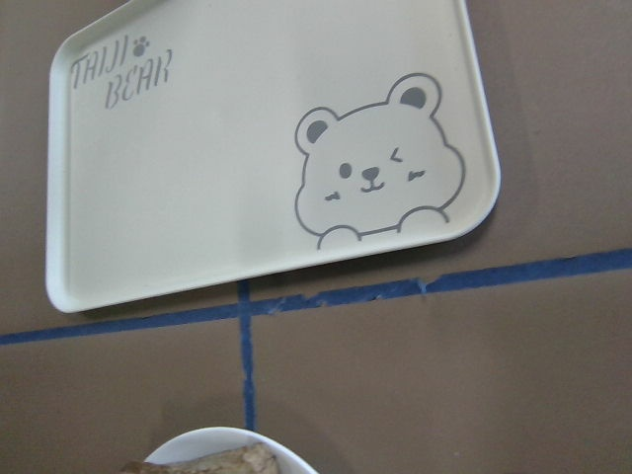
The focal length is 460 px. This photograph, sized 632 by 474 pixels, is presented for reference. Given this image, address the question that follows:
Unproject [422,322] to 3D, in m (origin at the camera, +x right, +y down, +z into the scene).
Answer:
(0.062, 0.051, 0.268)

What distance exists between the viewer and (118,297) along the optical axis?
0.38 m

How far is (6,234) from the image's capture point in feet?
1.54

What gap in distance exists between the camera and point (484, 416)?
246mm

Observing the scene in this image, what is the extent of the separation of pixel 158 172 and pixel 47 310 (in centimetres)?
17.3

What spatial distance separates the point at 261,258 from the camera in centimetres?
32.2

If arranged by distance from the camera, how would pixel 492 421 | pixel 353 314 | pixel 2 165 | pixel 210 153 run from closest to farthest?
pixel 492 421
pixel 353 314
pixel 210 153
pixel 2 165

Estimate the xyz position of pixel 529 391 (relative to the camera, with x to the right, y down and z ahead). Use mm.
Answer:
(111, 82, 238)

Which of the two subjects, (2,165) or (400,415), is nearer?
(400,415)

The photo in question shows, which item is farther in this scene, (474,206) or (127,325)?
(127,325)

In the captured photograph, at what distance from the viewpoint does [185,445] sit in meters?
0.29

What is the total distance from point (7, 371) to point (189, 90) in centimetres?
31.9

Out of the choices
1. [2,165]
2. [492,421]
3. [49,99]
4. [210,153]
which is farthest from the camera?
[2,165]

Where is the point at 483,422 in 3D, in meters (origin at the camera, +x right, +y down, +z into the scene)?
(0.090, 0.101, 0.246)

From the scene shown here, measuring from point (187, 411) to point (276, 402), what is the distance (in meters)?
0.08

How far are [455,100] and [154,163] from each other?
247 millimetres

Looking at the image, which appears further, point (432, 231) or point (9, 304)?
point (9, 304)

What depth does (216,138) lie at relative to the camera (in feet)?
1.18

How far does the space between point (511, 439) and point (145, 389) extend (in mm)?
262

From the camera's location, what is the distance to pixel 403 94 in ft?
0.96

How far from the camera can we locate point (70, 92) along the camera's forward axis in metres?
0.45

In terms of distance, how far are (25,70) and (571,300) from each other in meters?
0.57

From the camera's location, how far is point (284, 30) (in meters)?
0.34
